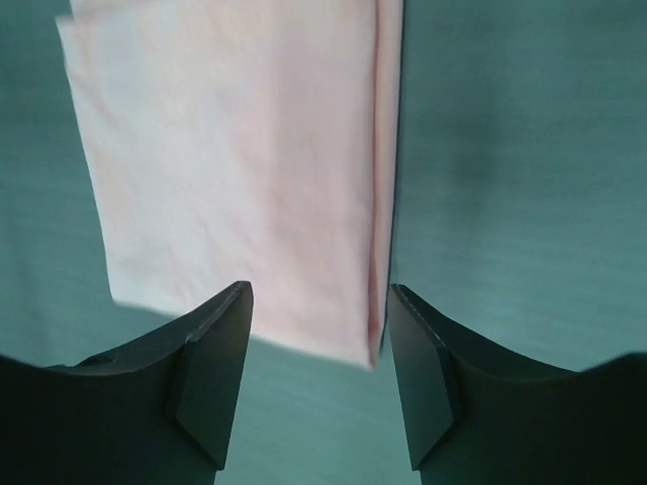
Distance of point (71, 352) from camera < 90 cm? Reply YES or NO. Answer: YES
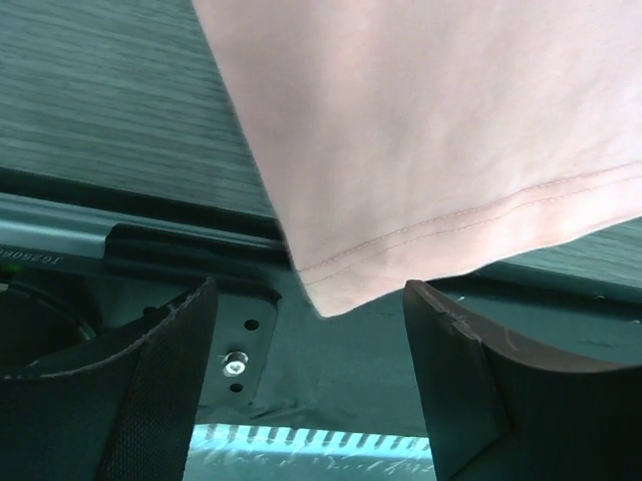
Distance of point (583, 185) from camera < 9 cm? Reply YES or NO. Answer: NO
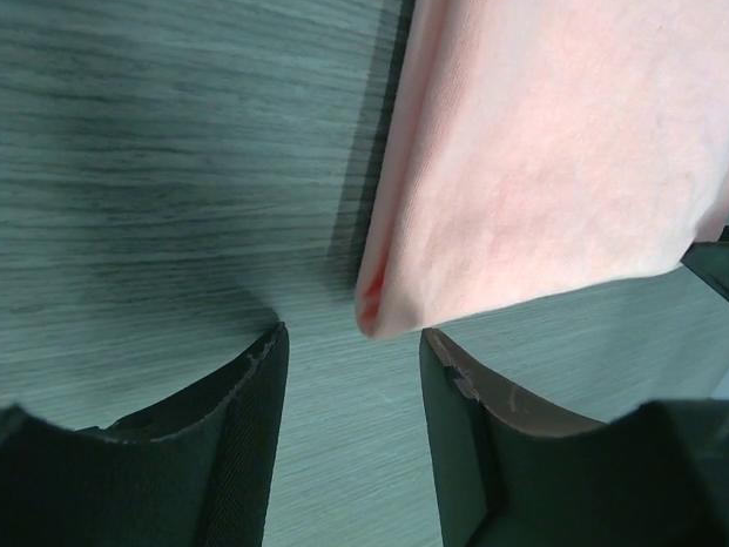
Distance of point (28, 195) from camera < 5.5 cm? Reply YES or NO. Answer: NO
